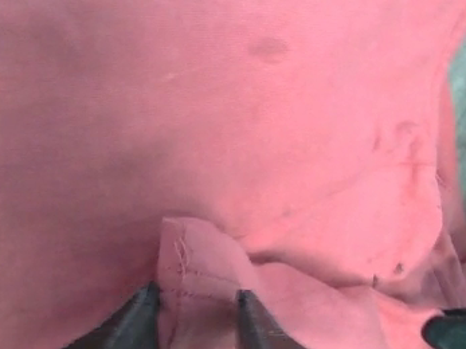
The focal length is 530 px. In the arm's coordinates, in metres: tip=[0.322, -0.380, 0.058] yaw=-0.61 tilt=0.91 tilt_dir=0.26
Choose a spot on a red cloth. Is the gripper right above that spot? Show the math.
Red cloth: at (223, 109)
Spot straight below the gripper: (186, 295)
Gap right in the image ≈ 0.027 m
Gap up in the image ≈ 0.053 m
Image right, in the arm's axes = (cos(yaw), sin(yaw)) = (cos(-0.61), sin(-0.61)) = (0.820, -0.573)
Image up, in the arm's axes = (-sin(yaw), cos(yaw)) = (0.573, 0.820)
Move = gap right × image right + gap up × image up = 0.027 × (0.820, -0.573) + 0.053 × (0.573, 0.820) = (0.053, 0.028) m
Target = tip + move = (0.322, -0.380) + (0.053, 0.028) = (0.375, -0.352) m
Distance to move = √(0.053² + 0.028²) = 0.060 m
Lined up (within 0.02 m)? 0.060 ≥ 0.02, so no
